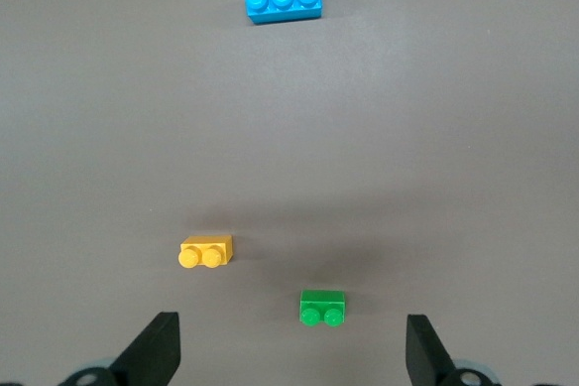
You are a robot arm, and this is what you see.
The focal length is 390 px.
Would sliding the green brick at (x=322, y=307) a little leftward in the image bring it nearer to the yellow block at (x=206, y=251)?

yes

Would the green brick at (x=322, y=307) have to move rightward in the image to sit directly above or below the yellow block at (x=206, y=251)?

no

